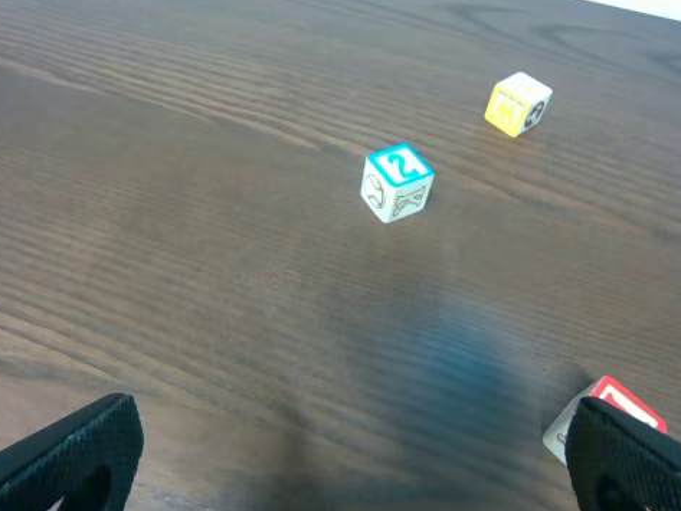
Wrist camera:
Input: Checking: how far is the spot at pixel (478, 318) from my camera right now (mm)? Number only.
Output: 244
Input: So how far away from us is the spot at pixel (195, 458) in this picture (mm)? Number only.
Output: 192
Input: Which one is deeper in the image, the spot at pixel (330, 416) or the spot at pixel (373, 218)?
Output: spot at pixel (373, 218)
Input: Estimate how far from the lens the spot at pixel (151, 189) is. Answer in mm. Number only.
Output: 278
